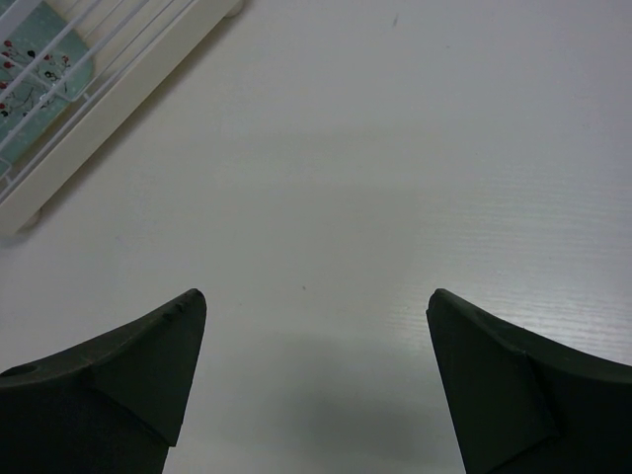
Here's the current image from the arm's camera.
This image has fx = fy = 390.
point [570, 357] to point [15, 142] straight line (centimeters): 43.9
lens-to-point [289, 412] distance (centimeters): 27.4
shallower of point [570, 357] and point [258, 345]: point [570, 357]
